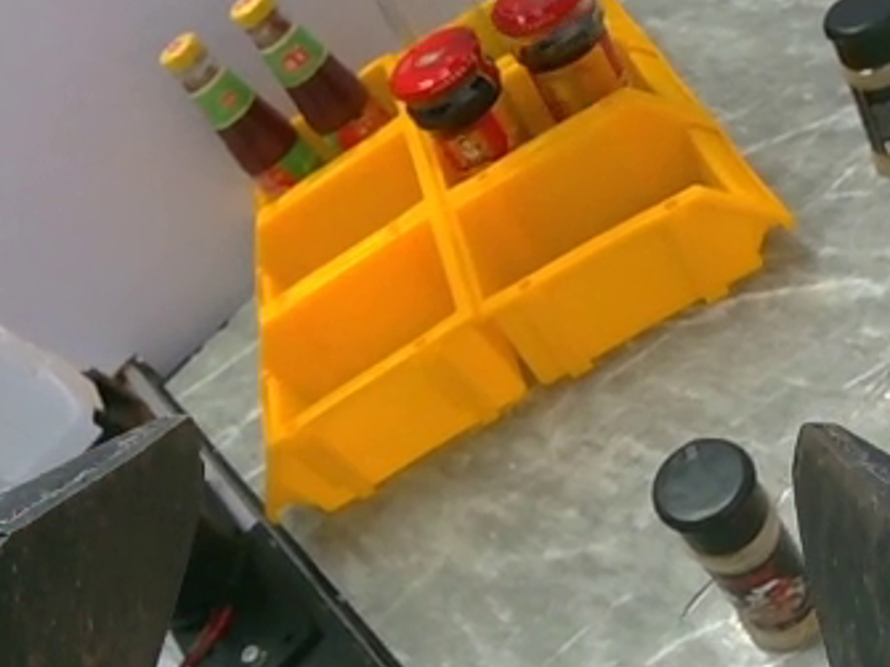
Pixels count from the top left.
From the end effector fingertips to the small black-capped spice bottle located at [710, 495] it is 0.251 m.
